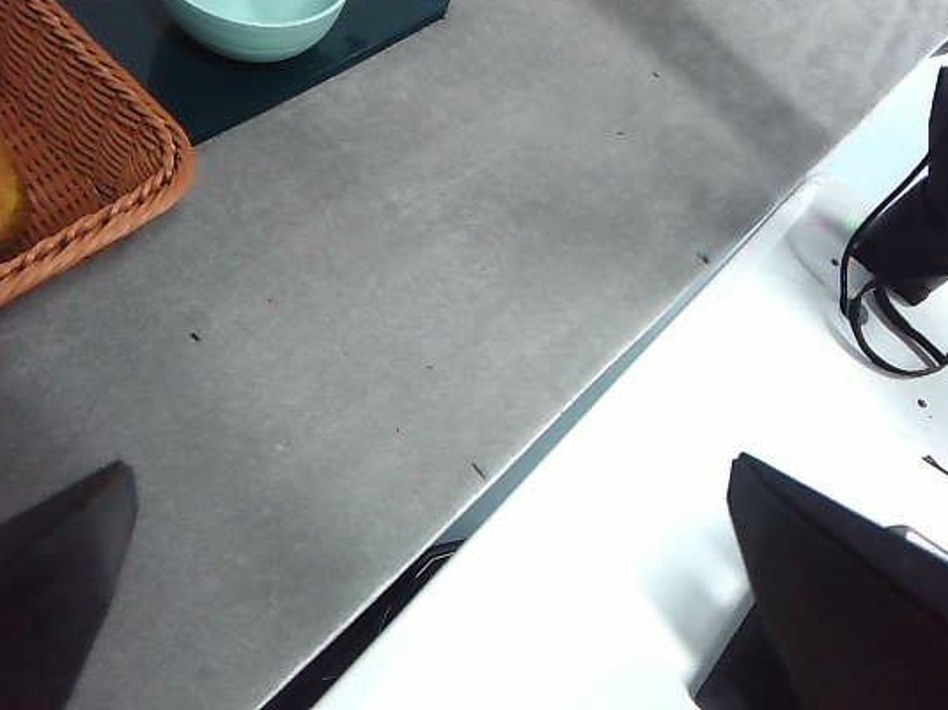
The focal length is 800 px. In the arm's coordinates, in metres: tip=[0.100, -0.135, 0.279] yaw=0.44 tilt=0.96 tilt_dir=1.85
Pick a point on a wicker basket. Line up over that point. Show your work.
Wicker basket: pixel (105, 156)
Spot straight below the gripper: (303, 699)
Gap right in the image ~ -0.124 m
Gap up in the image ~ 0.243 m
Image right, in the arm's axes = (cos(yaw), sin(yaw)) = (cos(0.44), sin(0.44)) = (0.905, 0.426)
Image up, in the arm's axes = (-sin(yaw), cos(yaw)) = (-0.426, 0.905)
Move = gap right * image right + gap up * image up = -0.124 * (0.905, 0.426) + 0.243 * (-0.426, 0.905) = (-0.216, 0.167) m
New position = tip + move = (0.100, -0.135) + (-0.216, 0.167) = (-0.116, 0.032) m
Distance to move = sqrt((-0.216)**2 + 0.167**2) = 0.273 m
Lined up before moving (within 0.02 m)? 0.273 >= 0.02, so no
